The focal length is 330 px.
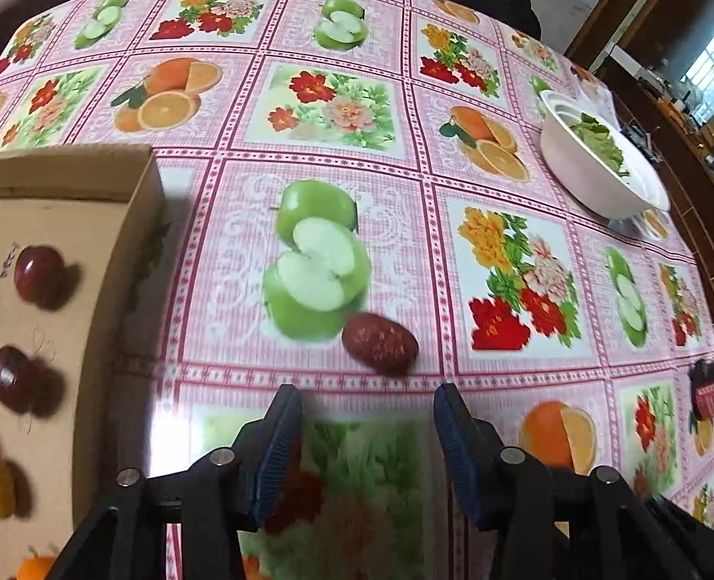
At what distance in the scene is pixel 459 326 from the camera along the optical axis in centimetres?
15.8

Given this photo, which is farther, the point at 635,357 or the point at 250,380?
the point at 635,357

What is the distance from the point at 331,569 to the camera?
0.098 m

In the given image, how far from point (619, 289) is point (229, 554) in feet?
0.954

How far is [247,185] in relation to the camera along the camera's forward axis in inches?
6.48

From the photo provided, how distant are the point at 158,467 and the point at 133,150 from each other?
0.136 m

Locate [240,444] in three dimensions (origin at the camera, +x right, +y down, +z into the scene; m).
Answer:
(-0.033, 0.042, 0.082)

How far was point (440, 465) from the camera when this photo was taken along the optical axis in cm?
12.7

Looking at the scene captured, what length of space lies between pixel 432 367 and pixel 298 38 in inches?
10.83

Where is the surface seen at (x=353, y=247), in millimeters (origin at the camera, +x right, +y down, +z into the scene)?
(-2, -21, 163)

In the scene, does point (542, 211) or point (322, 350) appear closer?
point (322, 350)

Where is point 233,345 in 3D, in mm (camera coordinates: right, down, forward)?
(-51, 23, 131)

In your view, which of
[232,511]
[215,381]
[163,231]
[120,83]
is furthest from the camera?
[120,83]

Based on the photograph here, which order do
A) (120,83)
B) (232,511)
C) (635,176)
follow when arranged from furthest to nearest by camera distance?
(635,176)
(120,83)
(232,511)

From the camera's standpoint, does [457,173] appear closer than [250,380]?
No

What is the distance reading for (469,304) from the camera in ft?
0.542

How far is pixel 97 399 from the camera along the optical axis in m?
0.091

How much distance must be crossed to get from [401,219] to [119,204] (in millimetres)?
155

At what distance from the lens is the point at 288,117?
192 mm

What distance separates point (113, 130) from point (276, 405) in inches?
8.19

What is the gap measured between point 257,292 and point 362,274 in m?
0.049

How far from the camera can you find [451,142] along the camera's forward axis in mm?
218

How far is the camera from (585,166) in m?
0.193
